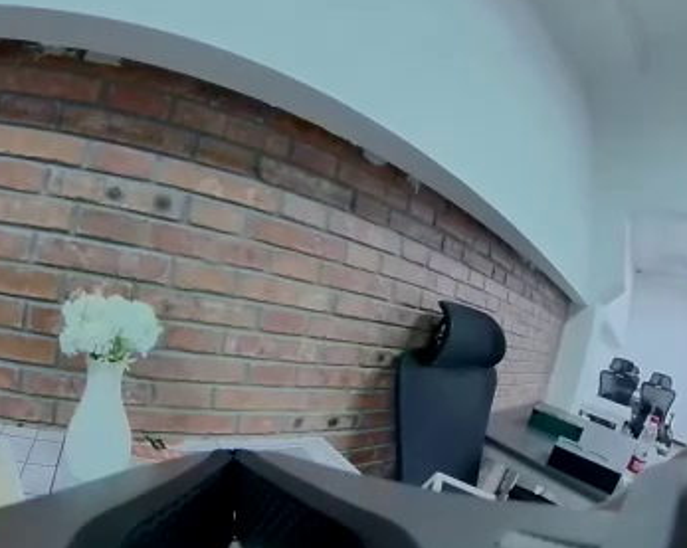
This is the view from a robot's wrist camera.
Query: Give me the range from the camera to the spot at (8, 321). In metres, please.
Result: 0.269
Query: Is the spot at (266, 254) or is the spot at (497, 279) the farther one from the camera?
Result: spot at (497, 279)
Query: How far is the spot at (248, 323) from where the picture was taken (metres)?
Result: 0.551
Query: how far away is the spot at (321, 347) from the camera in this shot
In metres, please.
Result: 0.670
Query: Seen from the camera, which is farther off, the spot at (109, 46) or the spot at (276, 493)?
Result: spot at (109, 46)
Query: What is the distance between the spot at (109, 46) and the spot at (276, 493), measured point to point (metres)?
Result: 0.575
